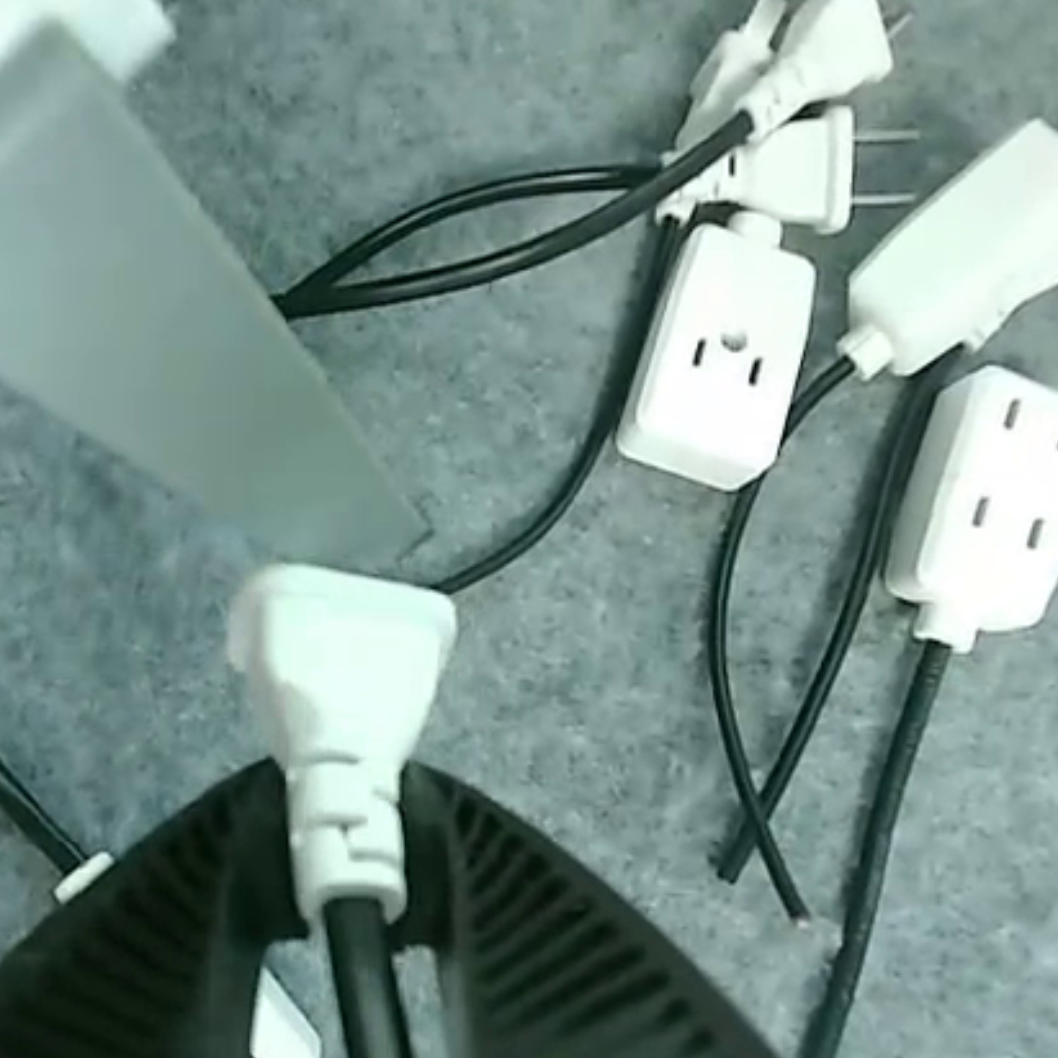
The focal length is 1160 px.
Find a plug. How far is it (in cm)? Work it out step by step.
Position in the image: (1002, 477)
Edge pixels: (945, 644), (1035, 384)
Span in pixels = sqrt((1035 - 945)**2 + (644 - 384)**2) = 275 px
Physical span ~ 5.6 cm
Depth = focal length * physical span / span in pixels = 1160 * 5.6 / 275 = 23.6 cm
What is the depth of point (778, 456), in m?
0.250
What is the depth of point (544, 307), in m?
0.250
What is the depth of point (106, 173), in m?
0.088
